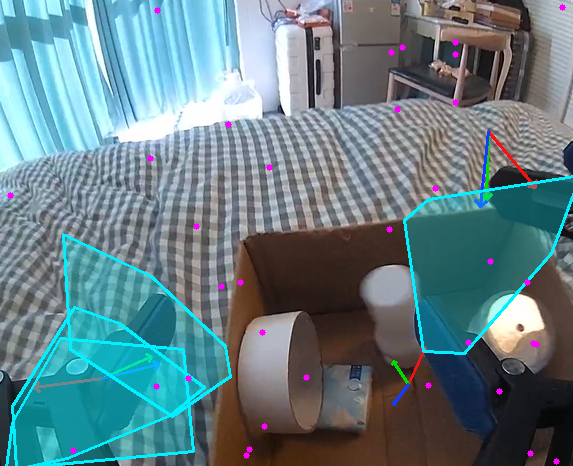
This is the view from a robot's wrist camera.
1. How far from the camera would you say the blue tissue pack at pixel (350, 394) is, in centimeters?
22 centimetres.
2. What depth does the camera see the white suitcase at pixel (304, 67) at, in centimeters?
166 centimetres.
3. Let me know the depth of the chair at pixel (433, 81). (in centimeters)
137 centimetres.
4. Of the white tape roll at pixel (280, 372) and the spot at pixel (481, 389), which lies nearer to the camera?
The spot at pixel (481, 389).
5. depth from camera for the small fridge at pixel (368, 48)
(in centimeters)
166 centimetres.
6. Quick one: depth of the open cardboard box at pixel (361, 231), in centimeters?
22 centimetres.
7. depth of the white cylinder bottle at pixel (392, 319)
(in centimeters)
21 centimetres.
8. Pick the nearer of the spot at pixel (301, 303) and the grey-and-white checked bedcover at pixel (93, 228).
The spot at pixel (301, 303).
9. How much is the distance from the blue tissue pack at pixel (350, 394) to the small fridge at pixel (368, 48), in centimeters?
191 centimetres.
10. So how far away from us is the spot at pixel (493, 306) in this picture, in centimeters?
18 centimetres.
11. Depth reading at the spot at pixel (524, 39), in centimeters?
164 centimetres.
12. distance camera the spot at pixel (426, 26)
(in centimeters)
165 centimetres.
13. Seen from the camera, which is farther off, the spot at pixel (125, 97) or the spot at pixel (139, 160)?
The spot at pixel (125, 97).
